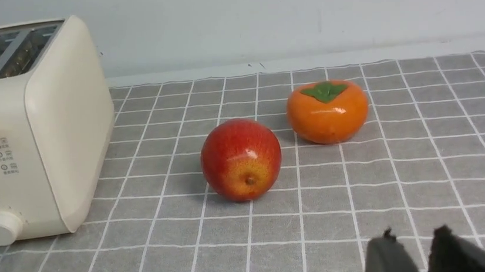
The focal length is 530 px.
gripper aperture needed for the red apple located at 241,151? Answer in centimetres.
Close to 7.9 cm.

